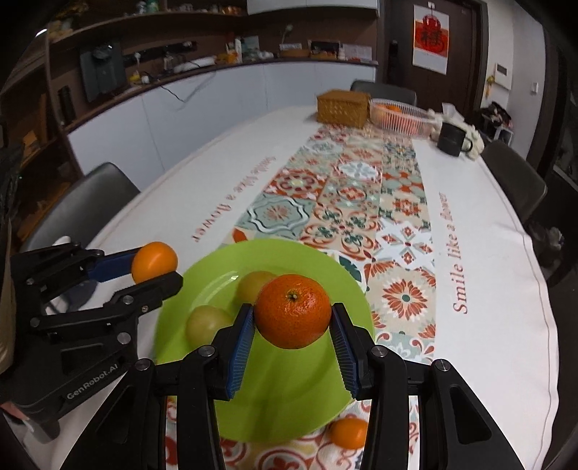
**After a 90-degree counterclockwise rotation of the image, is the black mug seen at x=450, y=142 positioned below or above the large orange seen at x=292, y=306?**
above

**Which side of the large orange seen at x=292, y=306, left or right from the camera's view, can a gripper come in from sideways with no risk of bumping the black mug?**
left

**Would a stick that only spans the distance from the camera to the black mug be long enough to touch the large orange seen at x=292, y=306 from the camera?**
yes

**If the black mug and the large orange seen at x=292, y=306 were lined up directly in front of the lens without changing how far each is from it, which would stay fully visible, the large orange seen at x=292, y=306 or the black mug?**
the large orange

